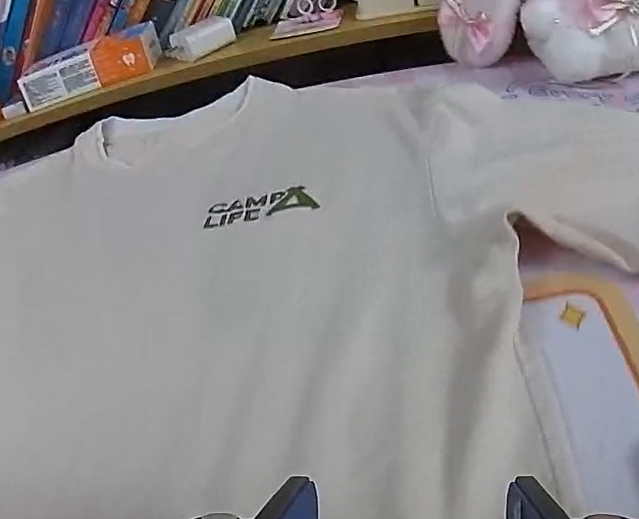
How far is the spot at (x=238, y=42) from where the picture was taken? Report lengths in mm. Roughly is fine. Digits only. 609
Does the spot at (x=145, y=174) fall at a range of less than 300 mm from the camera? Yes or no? no
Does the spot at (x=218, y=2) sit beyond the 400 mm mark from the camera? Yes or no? yes
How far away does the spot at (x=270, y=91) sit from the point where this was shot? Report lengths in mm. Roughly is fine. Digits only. 554
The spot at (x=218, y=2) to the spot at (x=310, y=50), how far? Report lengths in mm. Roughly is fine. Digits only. 125
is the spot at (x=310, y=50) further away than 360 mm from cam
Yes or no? yes
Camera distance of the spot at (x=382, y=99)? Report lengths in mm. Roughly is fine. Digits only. 507
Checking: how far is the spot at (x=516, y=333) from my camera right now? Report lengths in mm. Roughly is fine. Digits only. 281
